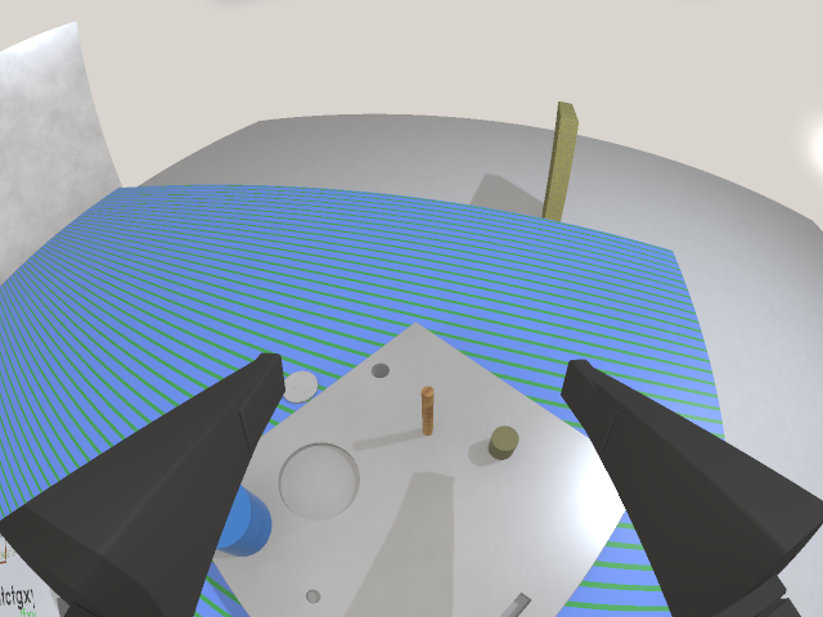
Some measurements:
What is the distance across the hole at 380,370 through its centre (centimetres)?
1.1 centimeters.
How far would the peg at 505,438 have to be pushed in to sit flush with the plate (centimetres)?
1.2 centimeters.
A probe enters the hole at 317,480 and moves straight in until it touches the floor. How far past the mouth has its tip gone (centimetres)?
0.3 centimeters.
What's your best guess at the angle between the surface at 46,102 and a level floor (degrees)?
90 degrees.
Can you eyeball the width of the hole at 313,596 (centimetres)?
0.7 centimeters.
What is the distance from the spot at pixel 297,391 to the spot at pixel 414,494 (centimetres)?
10.6 centimeters.
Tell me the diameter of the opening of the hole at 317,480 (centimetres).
4.2 centimeters.
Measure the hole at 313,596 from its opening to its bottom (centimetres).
0.3 centimeters.
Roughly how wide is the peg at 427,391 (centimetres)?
0.5 centimeters.
